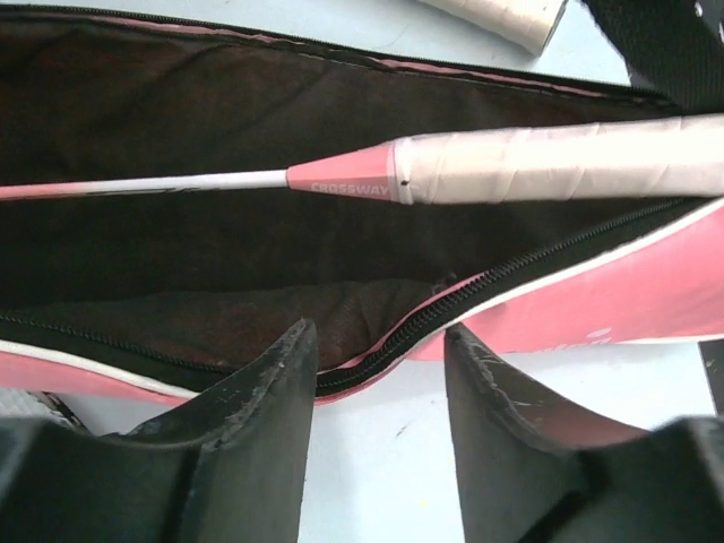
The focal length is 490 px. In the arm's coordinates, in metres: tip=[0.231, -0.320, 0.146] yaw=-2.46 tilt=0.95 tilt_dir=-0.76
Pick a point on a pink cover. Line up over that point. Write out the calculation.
Pink cover: pixel (695, 283)
Where the gripper would land: (423, 317)
Offset right in the image: about 0.113 m
Offset up in the image: about 0.016 m
Image right, in the arm's axes = (cos(yaw), sin(yaw)) = (cos(-2.46), sin(-2.46)) = (-0.777, -0.630)
Image up, in the arm's axes = (-sin(yaw), cos(yaw)) = (0.630, -0.777)
Move = offset right * image right + offset up * image up = 0.113 * (-0.777, -0.630) + 0.016 * (0.630, -0.777) = (-0.078, -0.084) m
Goal = tip + move = (0.231, -0.320) + (-0.078, -0.084) = (0.153, -0.404) m
Distance to move = sqrt((-0.078)^2 + (-0.084)^2) = 0.115 m
Lined up already (within 0.02 m)? 0.115 >= 0.02, so no
